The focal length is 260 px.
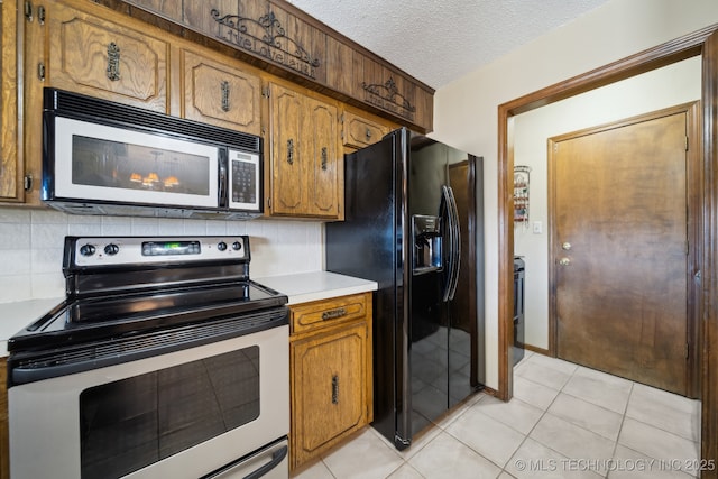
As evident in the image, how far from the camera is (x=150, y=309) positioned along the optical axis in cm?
96

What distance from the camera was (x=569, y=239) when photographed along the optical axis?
2453 mm

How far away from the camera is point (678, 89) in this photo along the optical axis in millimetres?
1935

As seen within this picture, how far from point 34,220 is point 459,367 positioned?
244 cm

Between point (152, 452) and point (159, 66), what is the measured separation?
60.7 inches

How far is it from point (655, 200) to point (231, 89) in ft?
10.1

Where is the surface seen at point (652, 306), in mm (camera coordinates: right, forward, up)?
(2310, 2047, -530)

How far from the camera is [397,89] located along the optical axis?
6.79 ft

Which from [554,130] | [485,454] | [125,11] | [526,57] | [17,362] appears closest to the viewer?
[17,362]

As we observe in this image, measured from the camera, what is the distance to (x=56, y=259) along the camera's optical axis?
121 cm

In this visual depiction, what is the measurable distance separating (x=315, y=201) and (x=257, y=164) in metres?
0.41

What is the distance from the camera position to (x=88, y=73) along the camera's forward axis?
1028mm

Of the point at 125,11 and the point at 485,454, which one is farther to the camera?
the point at 485,454

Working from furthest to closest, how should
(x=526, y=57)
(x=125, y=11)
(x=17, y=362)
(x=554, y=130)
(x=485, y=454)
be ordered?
(x=554, y=130), (x=526, y=57), (x=485, y=454), (x=125, y=11), (x=17, y=362)

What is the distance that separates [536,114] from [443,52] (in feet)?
4.72

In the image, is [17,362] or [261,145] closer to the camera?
[17,362]

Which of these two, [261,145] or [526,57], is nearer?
[261,145]

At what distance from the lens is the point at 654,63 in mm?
1336

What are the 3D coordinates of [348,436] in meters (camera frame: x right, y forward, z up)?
(-0.06, 1.50, -1.14)

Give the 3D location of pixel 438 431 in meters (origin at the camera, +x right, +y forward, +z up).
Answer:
(0.49, 1.61, -1.19)

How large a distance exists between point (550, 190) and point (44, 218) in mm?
3623

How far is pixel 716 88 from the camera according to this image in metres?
1.17

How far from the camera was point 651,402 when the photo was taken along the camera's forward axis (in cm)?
186
